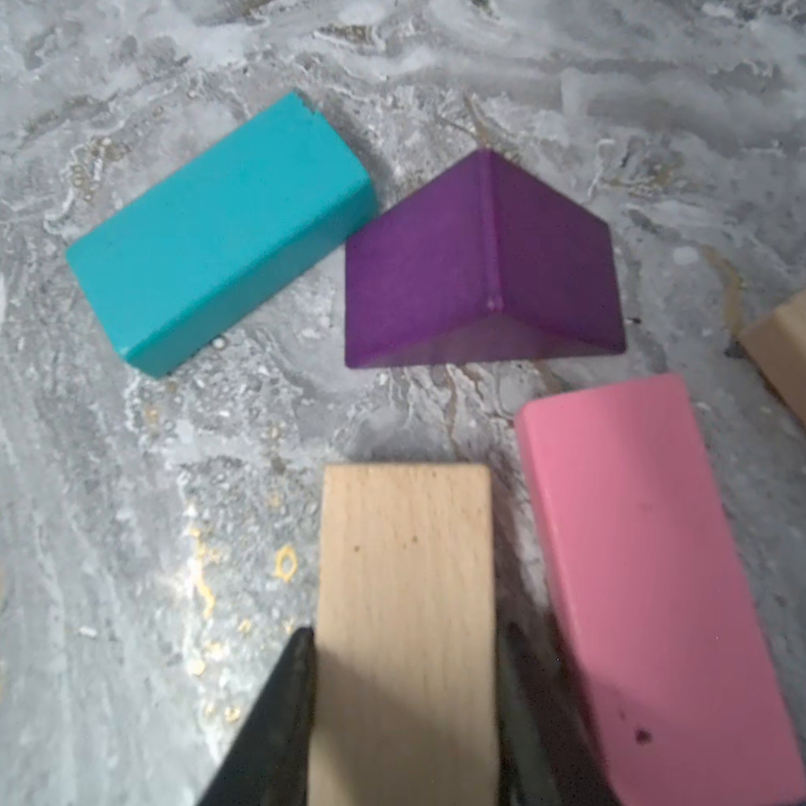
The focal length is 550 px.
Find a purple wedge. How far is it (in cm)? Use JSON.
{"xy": [482, 261], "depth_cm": 9.1}
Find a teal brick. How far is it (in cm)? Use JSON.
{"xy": [221, 232], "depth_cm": 10.8}
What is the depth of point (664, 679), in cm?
8.1
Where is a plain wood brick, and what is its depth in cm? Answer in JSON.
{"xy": [403, 540], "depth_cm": 9.0}
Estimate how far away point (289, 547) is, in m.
0.103
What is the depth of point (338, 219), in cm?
11.2
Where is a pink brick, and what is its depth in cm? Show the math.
Position in the image: (654, 589)
Edge pixels: (562, 634), (746, 576)
Size in pixels = √((746 - 562)² + (634 - 576)²) = 193 px
Physical size ≈ 2.9 cm
Distance from the camera = focal length · physical size / size in pixels = 550 · 2.9 / 193 = 8.3 cm
